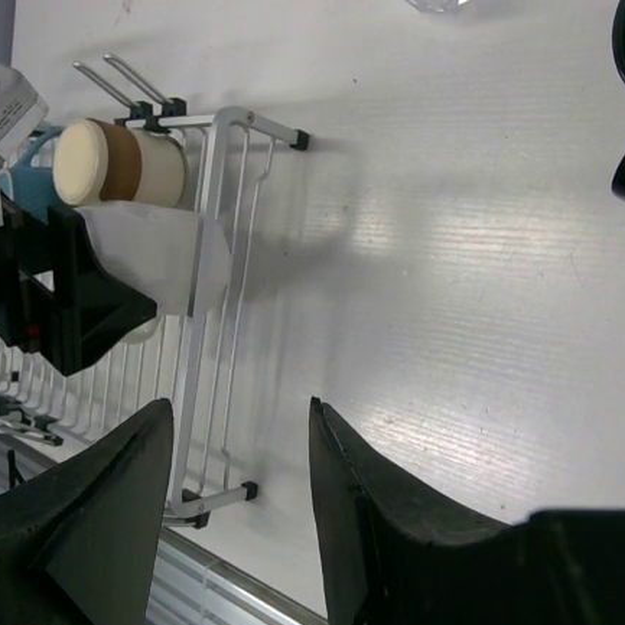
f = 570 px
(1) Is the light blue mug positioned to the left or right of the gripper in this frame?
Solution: left
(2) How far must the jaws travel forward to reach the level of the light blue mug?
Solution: approx. 31.0 cm
